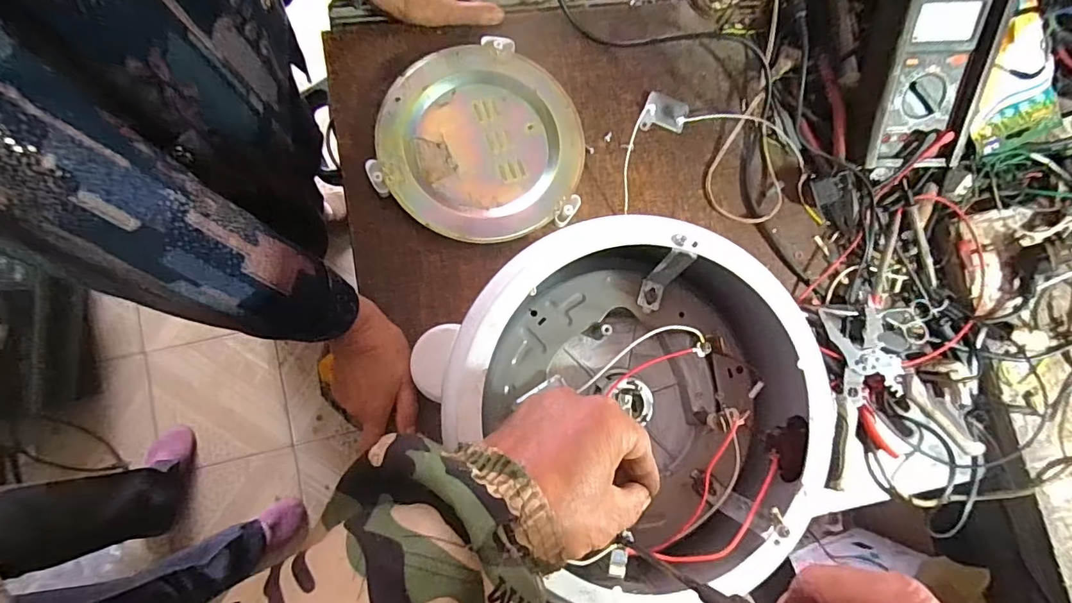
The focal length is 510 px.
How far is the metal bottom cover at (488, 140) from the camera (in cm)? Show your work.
Endpoints: (365, 162), (585, 162)
Real span ~ 22.2 cm
Span in pixels = 585 - 365 = 220 px
Distance from the camera = focal length * real span / span in pixels = 510 * 22.2 / 220 = 51.5 cm
